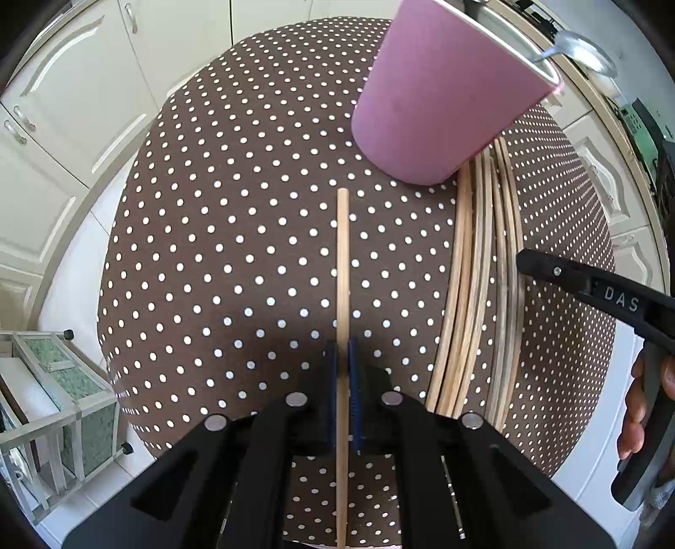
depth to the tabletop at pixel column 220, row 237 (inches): 5
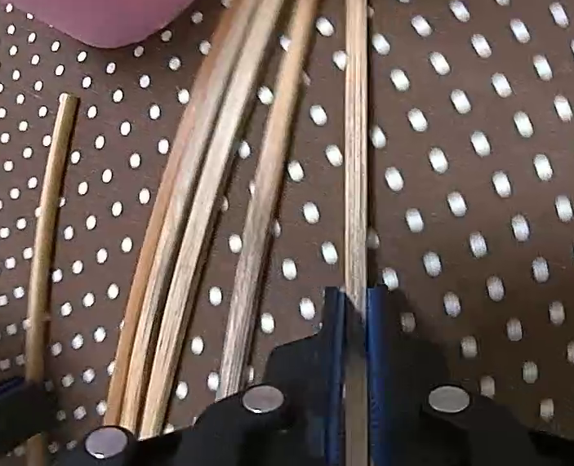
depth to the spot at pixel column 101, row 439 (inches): 3
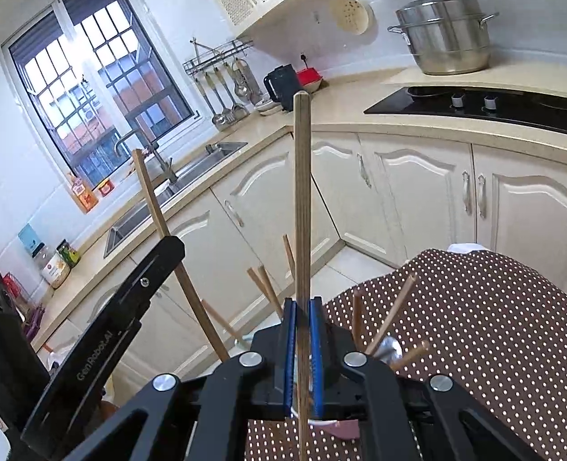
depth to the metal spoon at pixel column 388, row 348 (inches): 8
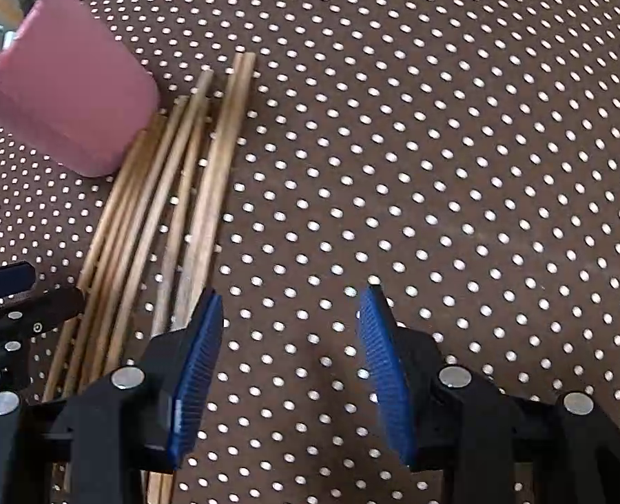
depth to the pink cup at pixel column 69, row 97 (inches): 7
